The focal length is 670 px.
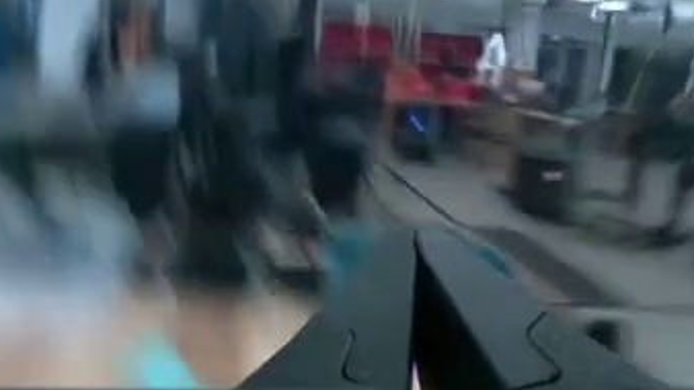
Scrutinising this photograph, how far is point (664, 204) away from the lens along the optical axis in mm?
4056

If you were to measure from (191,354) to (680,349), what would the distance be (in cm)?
305.8

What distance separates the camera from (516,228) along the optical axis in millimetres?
4042

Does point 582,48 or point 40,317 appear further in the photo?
point 582,48

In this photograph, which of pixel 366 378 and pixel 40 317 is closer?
pixel 366 378

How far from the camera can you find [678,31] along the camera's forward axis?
3876 mm

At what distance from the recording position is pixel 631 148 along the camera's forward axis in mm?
4016

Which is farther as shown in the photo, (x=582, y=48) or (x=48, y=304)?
(x=582, y=48)

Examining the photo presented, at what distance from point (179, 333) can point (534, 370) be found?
0.681 metres

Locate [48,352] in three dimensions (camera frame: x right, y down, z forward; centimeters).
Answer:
(-27.6, 14.4, 62.9)

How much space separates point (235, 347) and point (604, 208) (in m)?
3.767

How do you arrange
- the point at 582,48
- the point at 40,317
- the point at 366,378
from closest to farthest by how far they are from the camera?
the point at 366,378 < the point at 40,317 < the point at 582,48

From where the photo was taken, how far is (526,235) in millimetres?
4050

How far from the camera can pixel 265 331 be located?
2.410 feet

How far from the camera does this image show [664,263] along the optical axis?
3988 mm

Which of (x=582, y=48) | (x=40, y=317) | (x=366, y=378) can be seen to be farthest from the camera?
(x=582, y=48)

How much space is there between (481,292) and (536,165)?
4093mm

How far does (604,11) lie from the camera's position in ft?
12.451

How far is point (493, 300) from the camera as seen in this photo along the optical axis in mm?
79

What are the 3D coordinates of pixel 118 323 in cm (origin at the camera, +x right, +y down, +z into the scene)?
(-23.9, 13.3, 71.0)

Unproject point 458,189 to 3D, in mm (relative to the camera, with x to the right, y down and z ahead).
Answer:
(668, -36, 3994)
